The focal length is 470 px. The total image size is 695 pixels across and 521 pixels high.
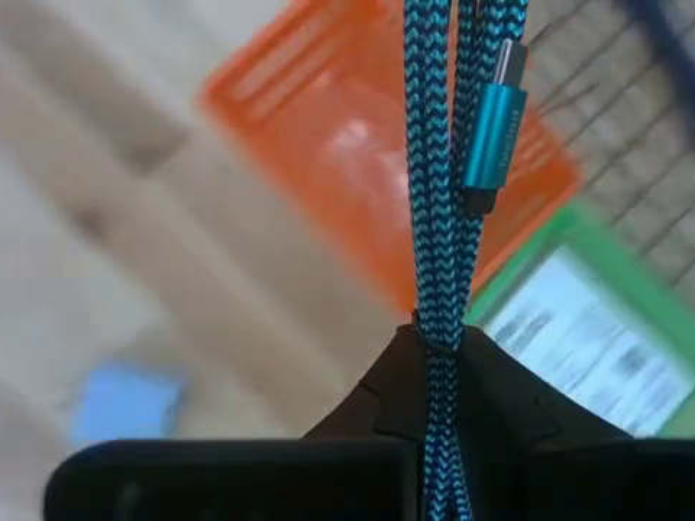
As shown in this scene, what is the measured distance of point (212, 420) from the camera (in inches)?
10.62

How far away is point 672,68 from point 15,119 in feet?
1.238

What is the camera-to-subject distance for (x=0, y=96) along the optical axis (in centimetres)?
26.1

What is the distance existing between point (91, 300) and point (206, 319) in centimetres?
6.0

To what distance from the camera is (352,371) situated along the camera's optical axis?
0.894ft

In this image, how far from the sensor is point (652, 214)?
277mm

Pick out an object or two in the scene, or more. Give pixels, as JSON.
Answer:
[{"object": "teal-and-black braided cable", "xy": [433, 188]}]

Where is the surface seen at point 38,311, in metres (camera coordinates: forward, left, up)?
(0.264, 0.163, -0.027)

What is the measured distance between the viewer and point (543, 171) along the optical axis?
227 millimetres

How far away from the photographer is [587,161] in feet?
0.901

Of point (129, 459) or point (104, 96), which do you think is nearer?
point (129, 459)

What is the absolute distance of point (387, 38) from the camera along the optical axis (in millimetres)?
257

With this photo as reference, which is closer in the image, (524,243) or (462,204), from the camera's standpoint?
(462,204)

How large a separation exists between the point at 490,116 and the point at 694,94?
28.7 cm

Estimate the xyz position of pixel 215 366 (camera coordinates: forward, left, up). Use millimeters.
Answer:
(269, 73, -59)

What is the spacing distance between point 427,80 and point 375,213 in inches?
7.46

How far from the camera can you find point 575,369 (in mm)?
240
